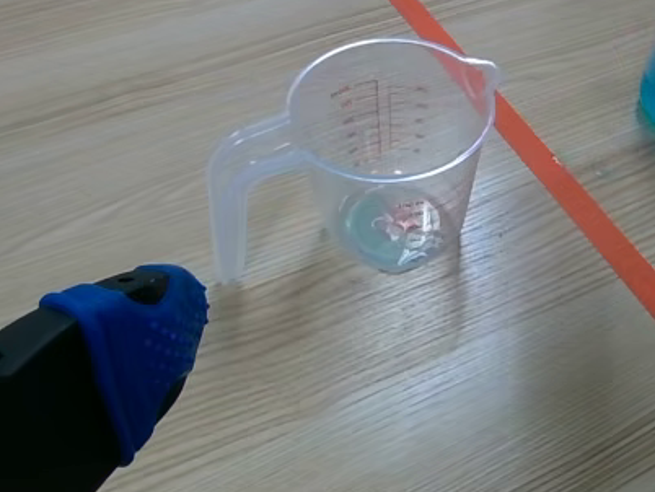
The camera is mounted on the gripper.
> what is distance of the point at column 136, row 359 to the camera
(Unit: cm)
Roughly 9.5 cm.
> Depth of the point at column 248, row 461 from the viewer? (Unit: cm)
Roughly 29.3 cm.
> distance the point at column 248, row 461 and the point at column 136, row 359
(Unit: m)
Roughly 0.215 m.
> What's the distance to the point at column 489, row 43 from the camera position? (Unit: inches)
Roughly 17.8 in.
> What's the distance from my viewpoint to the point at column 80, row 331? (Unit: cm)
Roughly 8.6 cm.
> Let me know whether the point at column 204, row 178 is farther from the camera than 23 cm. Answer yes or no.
Yes.
